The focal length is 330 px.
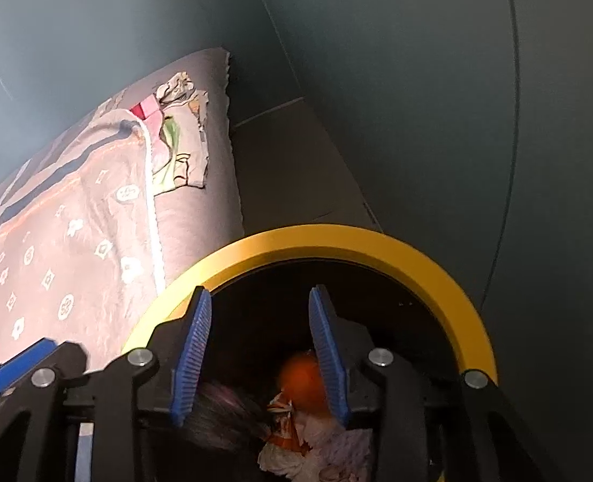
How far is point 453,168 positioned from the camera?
33.3 cm

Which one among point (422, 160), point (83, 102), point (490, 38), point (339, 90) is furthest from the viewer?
point (83, 102)

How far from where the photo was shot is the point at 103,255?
0.462 meters

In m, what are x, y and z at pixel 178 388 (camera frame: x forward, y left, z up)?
(0.072, 0.028, -0.037)

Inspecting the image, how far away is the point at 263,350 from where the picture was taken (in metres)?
0.324

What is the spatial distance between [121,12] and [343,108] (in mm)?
1223

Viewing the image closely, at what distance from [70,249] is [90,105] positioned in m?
1.336

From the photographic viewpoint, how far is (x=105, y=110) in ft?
4.068

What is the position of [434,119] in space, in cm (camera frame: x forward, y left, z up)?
(32.3, -15.6, 12.9)

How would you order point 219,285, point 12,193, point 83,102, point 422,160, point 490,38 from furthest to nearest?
point 83,102, point 12,193, point 422,160, point 219,285, point 490,38

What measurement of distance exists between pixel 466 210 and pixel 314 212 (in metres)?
0.763

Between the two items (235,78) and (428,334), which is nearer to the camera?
(428,334)

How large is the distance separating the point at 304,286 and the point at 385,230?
67.7 cm

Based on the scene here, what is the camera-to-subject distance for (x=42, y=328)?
0.410 metres

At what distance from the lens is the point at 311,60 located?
911 millimetres

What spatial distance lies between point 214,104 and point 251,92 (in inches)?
30.29

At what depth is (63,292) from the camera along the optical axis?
0.447 metres

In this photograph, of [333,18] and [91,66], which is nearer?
[333,18]

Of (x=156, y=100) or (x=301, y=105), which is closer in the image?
(x=156, y=100)

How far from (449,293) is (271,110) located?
5.410 feet

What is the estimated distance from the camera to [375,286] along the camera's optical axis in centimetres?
25.4

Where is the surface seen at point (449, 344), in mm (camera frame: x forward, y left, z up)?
(188, -99, -68)

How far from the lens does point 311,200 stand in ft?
3.710
